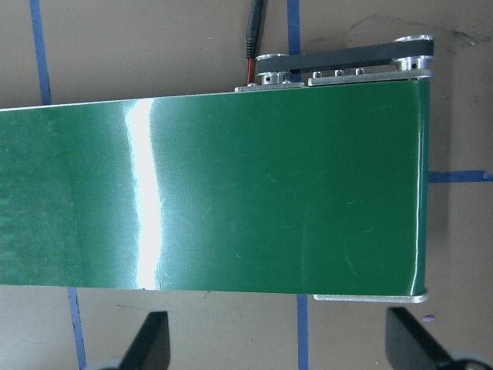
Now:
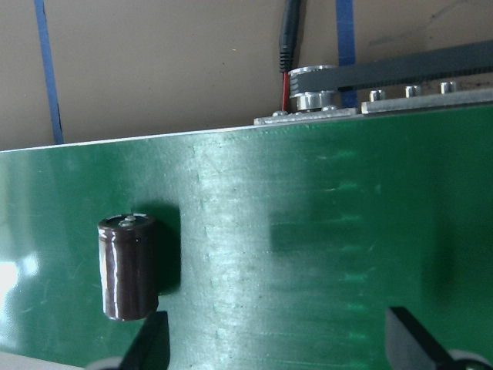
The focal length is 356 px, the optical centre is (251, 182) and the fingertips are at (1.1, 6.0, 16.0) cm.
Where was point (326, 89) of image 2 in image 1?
[282, 70]
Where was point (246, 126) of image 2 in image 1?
[230, 92]
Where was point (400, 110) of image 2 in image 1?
[332, 84]
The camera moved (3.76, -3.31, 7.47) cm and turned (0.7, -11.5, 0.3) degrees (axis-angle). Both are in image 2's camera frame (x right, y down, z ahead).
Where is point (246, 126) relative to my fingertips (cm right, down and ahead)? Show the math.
In image 1: (230, 92)
Lens distortion: small
Without the rotation = (230, 92) rotated by (-0.7, 11.5, -0.3) degrees = (301, 96)
Parallax in x = 301 - 246 = 55 px
Pixels from centre = 301 - 251 = 50 px
Depth = (focal length * move right - pixels from centre * move ahead) / parallax = (356 * 3.76 - 50 * 7.47) / 55 = (1338.56 - 373.5) / 55 = 965.06 / 55 = 17.5 cm
Right of the camera = (x - centre x) * depth / focal length = (246 - 251) * 17.5 / 356 = -0.2 cm
Down from the camera = (y - centre y) * depth / focal length = (126 - 182) * 17.5 / 356 = -2.8 cm
From the fingertips = (right, down, depth) - fingertips = (-0.2, -2.8, 17.5) - (1.1, 6.0, 16.0) = (-1.3, -8.8, 1.5) cm
Would closing now pinch that exact spot? no
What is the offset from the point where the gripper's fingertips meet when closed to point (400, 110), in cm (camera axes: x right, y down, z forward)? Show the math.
In image 1: (332, 84)
Lens distortion: small
Without the rotation = (332, 84) rotated by (-0.7, 11.5, -0.3) degrees = (411, 81)
Parallax in y = 81 - 110 = -29 px
Pixels from centre = 81 - 182 = -101 px
Depth = (focal length * move down - pixels from centre * move ahead) / parallax = (356 * (-3.31) - (-101) * 7.47) / (-29) = (-1178.36 - (-754.47)) / (-29) = -423.89 / (-29) = 14.6 cm
Right of the camera = (x - centre x) * depth / focal length = (400 - 251) * 14.6 / 356 = 6.1 cm
Down from the camera = (y - centre y) * depth / focal length = (110 - 182) * 14.6 / 356 = -3.0 cm
From the fingertips = (right, down, depth) - fingertips = (6.1, -3.0, 14.6) - (1.1, 6.0, 16.0) = (5.0, -9.0, -1.4) cm
Would closing now pinch that exact spot? no
